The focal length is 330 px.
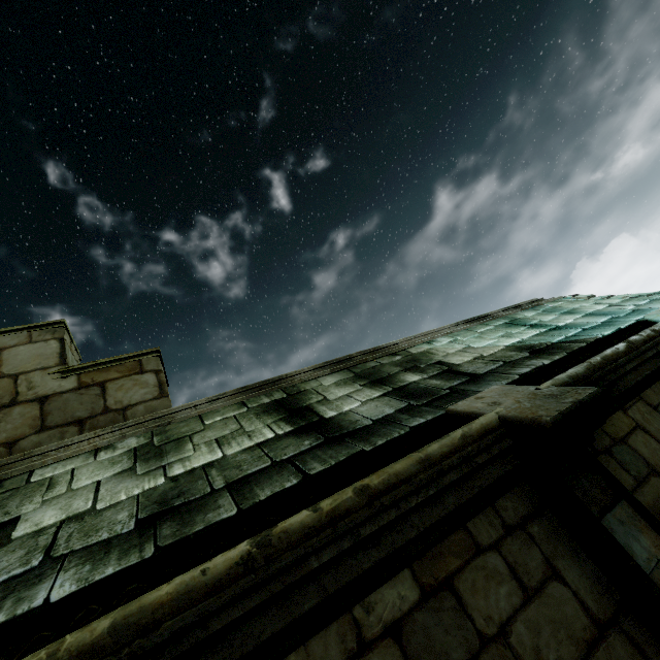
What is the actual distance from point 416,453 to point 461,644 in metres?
0.87

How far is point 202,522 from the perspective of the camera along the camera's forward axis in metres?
1.81

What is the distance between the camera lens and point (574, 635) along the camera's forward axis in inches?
67.1

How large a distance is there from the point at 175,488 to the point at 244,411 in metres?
1.10

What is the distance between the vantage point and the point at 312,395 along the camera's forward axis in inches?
137

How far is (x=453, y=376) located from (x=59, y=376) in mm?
4272

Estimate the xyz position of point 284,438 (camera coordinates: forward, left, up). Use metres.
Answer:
(2.71, 0.38, -0.90)

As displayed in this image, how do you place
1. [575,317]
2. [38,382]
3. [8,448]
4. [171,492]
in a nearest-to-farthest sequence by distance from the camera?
[171,492] → [8,448] → [38,382] → [575,317]

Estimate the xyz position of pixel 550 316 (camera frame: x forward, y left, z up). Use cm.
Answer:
(542, -362, 23)

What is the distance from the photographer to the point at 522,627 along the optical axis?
1.68 m

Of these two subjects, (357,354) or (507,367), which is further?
(357,354)

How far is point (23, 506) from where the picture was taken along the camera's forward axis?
2.28 meters

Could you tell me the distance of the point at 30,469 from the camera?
8.85 feet

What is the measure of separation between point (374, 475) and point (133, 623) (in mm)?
1170

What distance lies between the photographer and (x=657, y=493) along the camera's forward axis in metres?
2.42

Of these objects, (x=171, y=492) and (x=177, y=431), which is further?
(x=177, y=431)

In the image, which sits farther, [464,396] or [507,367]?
[507,367]

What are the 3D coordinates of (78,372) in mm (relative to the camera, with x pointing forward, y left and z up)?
(3709, 2822, -481)

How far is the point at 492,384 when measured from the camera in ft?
9.99

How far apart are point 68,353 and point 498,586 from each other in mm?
4755

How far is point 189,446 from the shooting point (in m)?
2.79

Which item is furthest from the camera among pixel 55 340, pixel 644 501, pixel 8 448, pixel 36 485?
pixel 55 340

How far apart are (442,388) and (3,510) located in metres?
3.52
